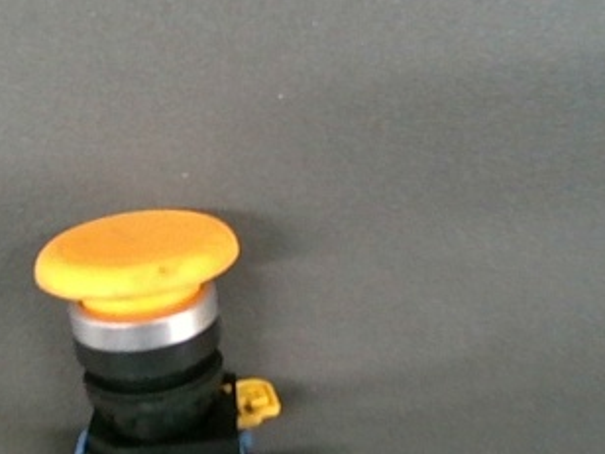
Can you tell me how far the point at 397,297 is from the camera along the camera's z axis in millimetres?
173

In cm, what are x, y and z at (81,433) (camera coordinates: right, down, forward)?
(-5.2, 4.9, 17.4)

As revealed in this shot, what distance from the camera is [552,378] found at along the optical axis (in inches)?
7.16

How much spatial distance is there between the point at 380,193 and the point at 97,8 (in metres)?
0.070

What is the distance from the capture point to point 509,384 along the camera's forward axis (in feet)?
0.594

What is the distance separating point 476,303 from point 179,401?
7.0 cm

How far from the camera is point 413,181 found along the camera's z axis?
0.546ft

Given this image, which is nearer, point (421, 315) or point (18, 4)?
point (18, 4)

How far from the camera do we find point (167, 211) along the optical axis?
160 millimetres

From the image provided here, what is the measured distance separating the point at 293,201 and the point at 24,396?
7.6 centimetres

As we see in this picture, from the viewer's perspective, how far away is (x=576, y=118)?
167 mm

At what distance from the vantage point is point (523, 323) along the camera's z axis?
178 millimetres

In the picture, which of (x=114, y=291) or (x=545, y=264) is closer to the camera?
(x=114, y=291)

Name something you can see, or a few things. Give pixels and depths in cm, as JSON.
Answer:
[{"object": "dark yellow-capped button", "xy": [148, 388], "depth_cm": 14.8}]

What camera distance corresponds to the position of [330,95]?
0.160 metres

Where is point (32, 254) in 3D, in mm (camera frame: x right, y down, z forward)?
(-59, 6, 160)

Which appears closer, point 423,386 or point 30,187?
point 30,187

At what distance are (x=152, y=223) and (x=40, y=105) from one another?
1.33 inches
